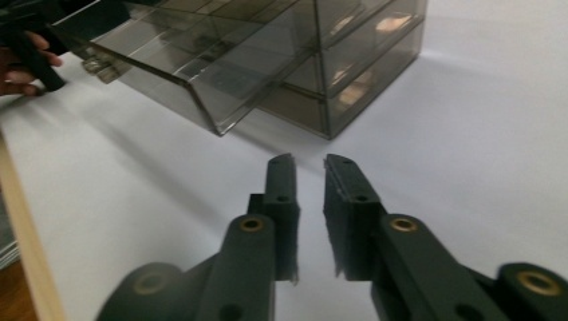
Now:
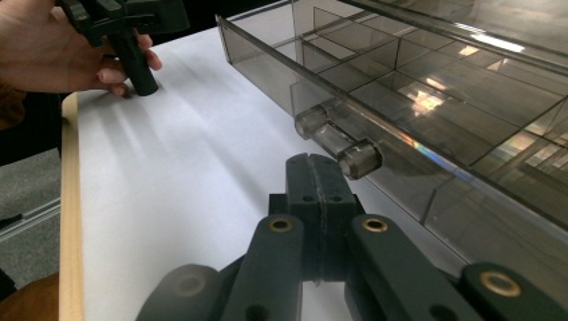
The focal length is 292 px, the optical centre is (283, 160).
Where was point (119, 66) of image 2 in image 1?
[25, 69]
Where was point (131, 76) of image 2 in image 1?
[39, 76]
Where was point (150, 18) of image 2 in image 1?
[34, 16]
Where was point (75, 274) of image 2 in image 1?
[21, 205]
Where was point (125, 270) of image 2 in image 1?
[56, 184]
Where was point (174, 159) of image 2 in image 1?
[85, 120]
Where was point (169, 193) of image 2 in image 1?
[83, 138]
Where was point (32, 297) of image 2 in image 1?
out of view
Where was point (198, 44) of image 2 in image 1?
hidden
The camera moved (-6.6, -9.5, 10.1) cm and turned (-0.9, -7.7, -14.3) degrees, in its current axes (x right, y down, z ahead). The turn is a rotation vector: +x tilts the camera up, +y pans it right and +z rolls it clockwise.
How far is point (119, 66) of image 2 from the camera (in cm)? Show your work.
Match in image 1: (25, 69)
Lens distortion: small
Corrected for the turn = (25, 69) rotated by (0.9, 7.7, 14.3) degrees = (113, 22)
Shift in y = 22 − 66 = -44 px
Pixels from centre = 22 − 160 = -138 px
Depth = (focal length × move down − pixels from centre × move ahead) ÷ shift = (292 × (-9.5) − (-138) × 10.1) ÷ (-44) = (-2774 − (-1393.8)) ÷ (-44) = -1380.2 ÷ (-44) = 31.4 cm
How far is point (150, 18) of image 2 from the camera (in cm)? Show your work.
Match in image 1: (34, 16)
Lens distortion: small
Corrected for the turn = (34, 16) rotated by (0.9, 7.7, 14.3) degrees = (132, -25)
Shift in y = -25 − 18 = -43 px
Pixels from centre = -25 − 160 = -185 px
Depth = (focal length × move down − pixels from centre × move ahead) ÷ shift = (292 × (-9.5) − (-185) × 10.1) ÷ (-43) = (-2774 − (-1868.5)) ÷ (-43) = -905.5 ÷ (-43) = 21.1 cm
